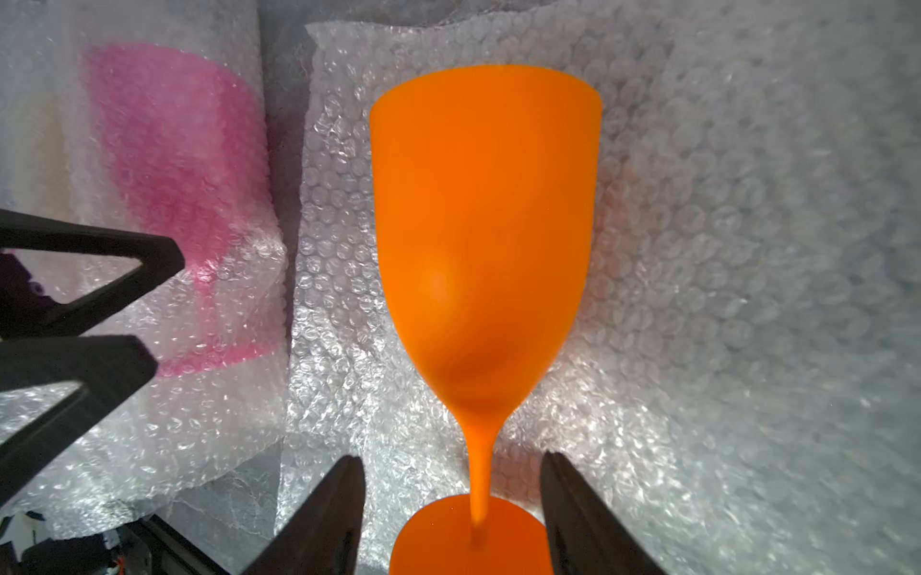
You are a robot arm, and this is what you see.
Compute the depth of the stem at (479,473) in camera coordinates. (in cm) Answer: 11.1 centimeters
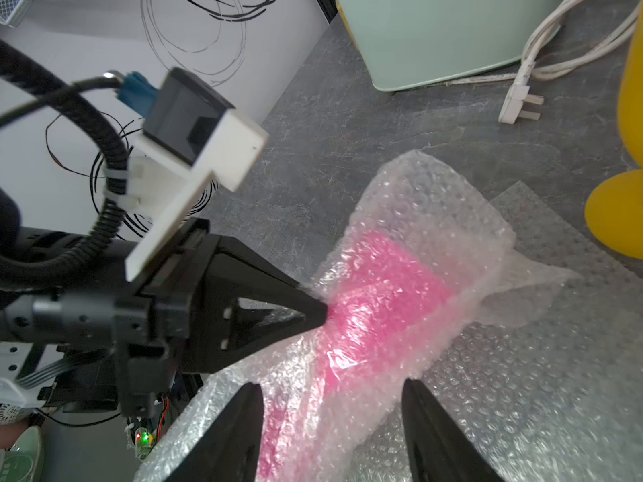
Compute the depth of the mint toaster at (434,41) in camera coordinates. (in cm) Answer: 31.2 centimeters
